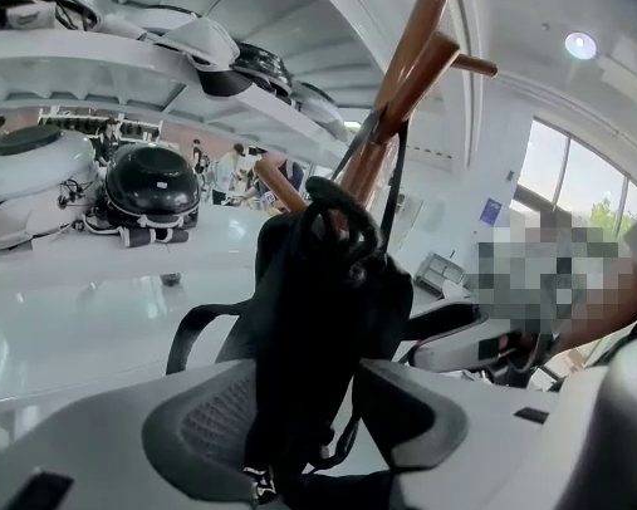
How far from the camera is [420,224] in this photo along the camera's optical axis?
12.637 feet

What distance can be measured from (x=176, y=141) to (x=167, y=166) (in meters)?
5.529

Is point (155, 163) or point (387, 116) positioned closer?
point (387, 116)

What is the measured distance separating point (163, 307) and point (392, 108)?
3.351ft

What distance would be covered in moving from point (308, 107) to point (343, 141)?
0.212 m

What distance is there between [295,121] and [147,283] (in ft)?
3.327

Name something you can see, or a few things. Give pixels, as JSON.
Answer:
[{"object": "black backpack", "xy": [321, 308]}]

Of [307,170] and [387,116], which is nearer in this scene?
[387,116]

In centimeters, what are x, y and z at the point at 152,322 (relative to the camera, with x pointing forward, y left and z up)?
(61.2, 69.7, -27.2)

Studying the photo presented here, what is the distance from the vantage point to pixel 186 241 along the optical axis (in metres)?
0.475

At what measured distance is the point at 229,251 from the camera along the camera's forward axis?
532 mm

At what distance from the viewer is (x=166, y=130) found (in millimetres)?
3632

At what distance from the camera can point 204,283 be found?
96.1 cm

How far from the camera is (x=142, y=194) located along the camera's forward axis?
0.391 metres

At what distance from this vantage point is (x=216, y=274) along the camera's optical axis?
1077 mm

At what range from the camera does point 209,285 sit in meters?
0.962

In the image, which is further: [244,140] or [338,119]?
[244,140]

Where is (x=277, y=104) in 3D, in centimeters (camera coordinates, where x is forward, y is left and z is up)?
(41.6, 10.1, 38.5)
